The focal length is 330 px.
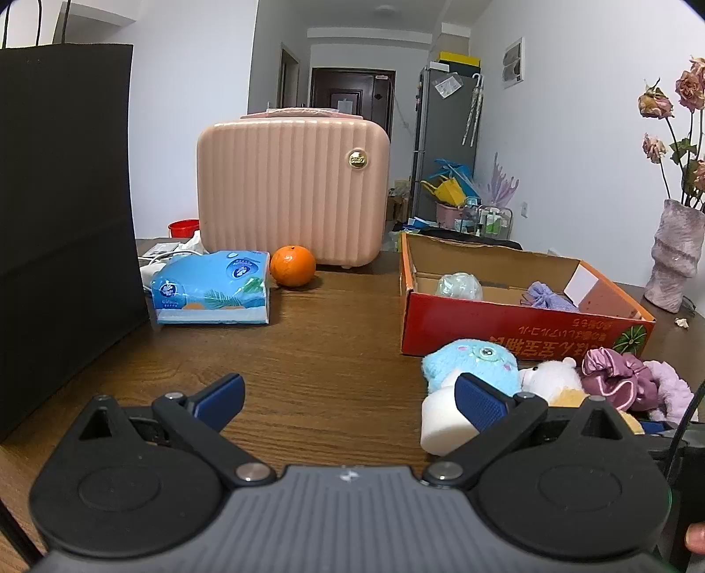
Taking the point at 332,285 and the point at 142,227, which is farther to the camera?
the point at 142,227

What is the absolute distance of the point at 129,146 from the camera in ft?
7.86

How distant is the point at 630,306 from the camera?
0.987ft

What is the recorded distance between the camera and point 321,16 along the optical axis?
3.00m

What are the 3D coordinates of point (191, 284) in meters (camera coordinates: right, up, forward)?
(-0.175, 0.012, 0.332)

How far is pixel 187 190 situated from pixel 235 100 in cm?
90.2

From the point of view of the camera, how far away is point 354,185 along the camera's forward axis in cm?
46.3

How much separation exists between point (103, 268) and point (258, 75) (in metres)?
2.83

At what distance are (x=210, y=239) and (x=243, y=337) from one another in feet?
0.80

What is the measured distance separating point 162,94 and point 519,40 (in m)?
2.92

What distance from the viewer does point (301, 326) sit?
1.213ft

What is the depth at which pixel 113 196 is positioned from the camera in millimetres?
265

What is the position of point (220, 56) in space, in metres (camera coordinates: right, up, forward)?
(-1.083, 1.989, 2.063)

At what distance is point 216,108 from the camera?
2272 mm

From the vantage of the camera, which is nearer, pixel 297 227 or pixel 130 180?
pixel 297 227

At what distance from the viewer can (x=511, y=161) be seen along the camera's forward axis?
6.353 feet

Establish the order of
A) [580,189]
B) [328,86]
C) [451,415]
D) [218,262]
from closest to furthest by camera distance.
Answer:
[451,415] < [218,262] < [580,189] < [328,86]
